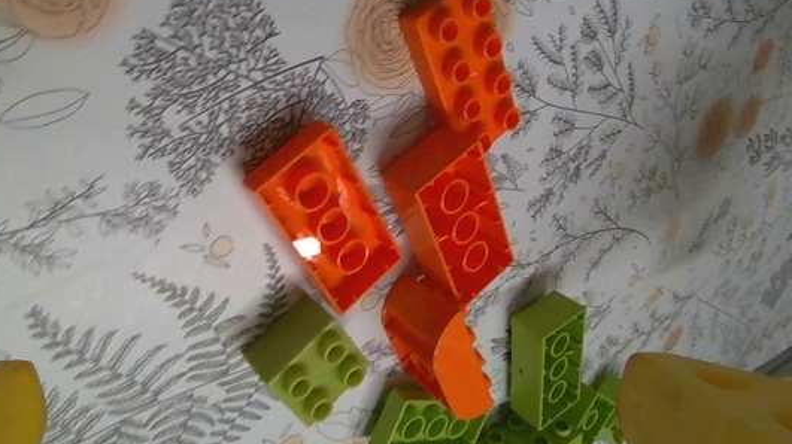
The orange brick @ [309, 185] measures 3.0 cm across.
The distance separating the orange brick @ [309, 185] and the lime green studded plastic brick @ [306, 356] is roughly 5.8 cm.
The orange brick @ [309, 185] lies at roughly 18.7 cm from the camera.
